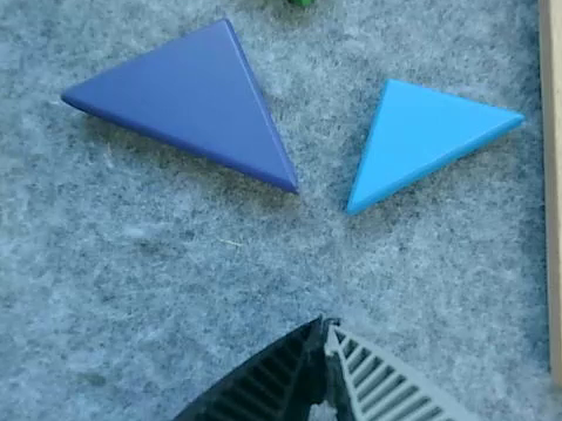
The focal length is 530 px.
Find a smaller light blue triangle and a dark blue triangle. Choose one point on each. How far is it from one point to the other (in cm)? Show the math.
Smaller light blue triangle: at (424, 128), depth ≈ 12.6 cm
Dark blue triangle: at (189, 93), depth ≈ 13.0 cm
Gap across the image ≈ 5.8 cm
Depth gap = 13.0 - 12.6 = 0.4 cm
Total distance = sqrt(gap across the image^2 + depth gap^2) = sqrt(5.8^2 + 0.4^2) = 5.8 cm
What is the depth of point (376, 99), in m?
0.14
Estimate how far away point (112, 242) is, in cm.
13.9
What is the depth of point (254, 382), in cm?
10.3
